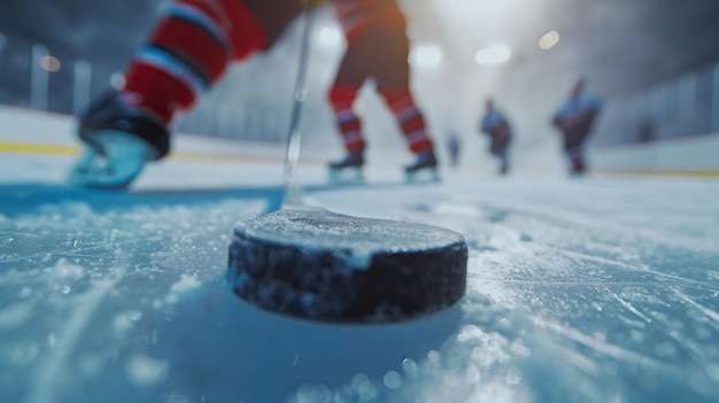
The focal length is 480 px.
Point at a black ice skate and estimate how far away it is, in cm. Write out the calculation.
Pixel: (116, 144)
Edges: (82, 184), (141, 113)
Apparent size = √((141 - 82)² + (184 - 113)²) = 92 px
Actual size ≈ 25.4 cm
Depth = focal length · actual size / apparent size = 480 · 25.4 / 92 = 132.5 cm
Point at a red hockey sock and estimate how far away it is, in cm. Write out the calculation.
Pixel: (347, 116)
Edges: (339, 84), (355, 150)
Apparent size = √((355 - 339)² + (150 - 84)²) = 68 px
Actual size ≈ 39.8 cm
Depth = focal length · actual size / apparent size = 480 · 39.8 / 68 = 280.9 cm
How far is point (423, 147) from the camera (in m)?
2.85
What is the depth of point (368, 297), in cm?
63.6
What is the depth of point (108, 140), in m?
1.31
